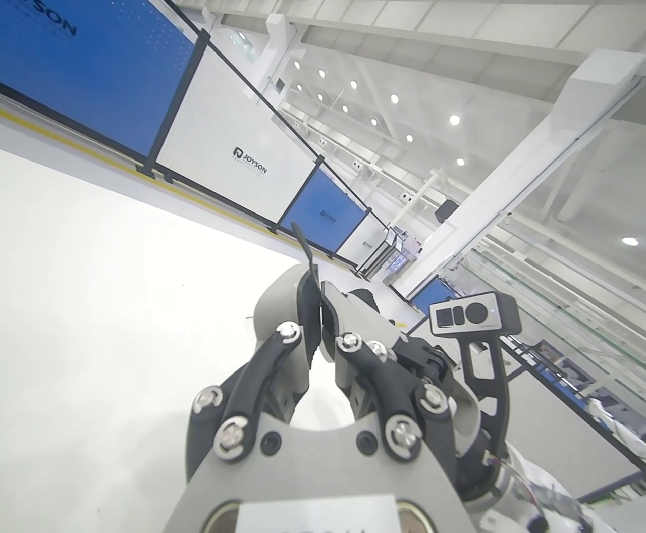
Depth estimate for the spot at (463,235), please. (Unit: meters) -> 2.62 m
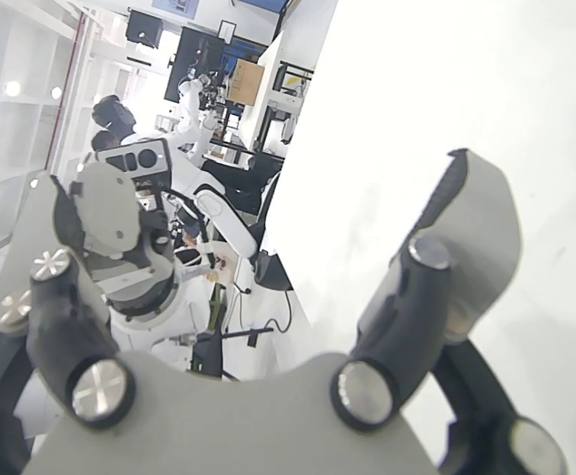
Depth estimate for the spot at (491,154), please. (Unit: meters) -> 0.22 m
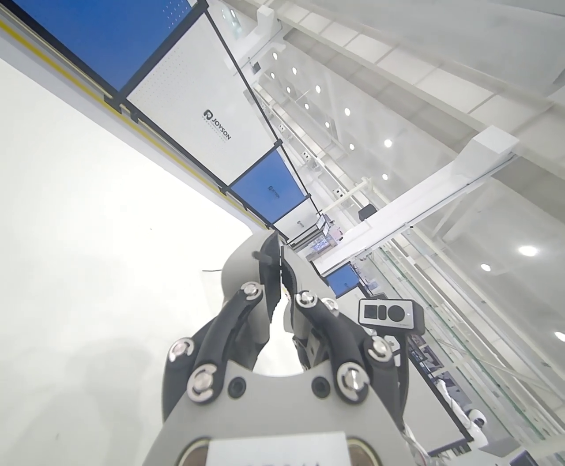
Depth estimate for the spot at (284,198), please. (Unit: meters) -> 3.17 m
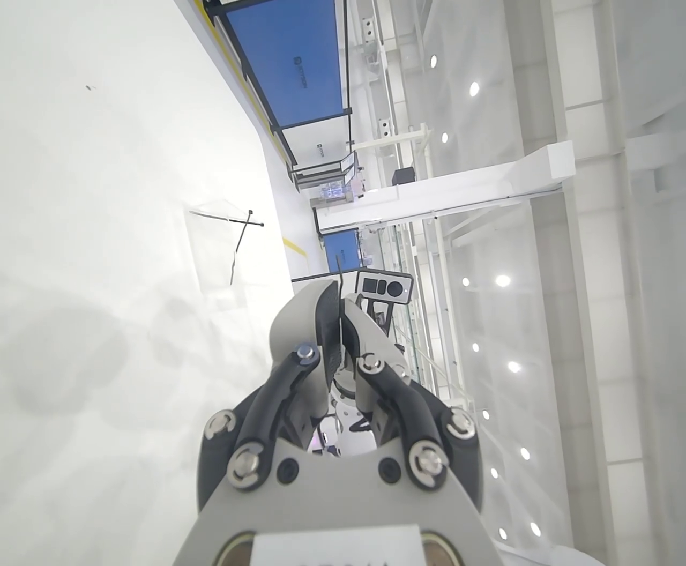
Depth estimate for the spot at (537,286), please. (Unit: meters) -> 2.89 m
